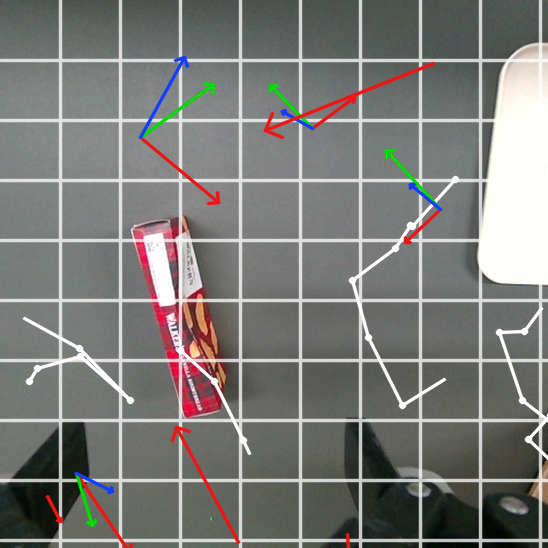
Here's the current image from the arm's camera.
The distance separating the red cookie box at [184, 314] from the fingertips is 12.3 inches.
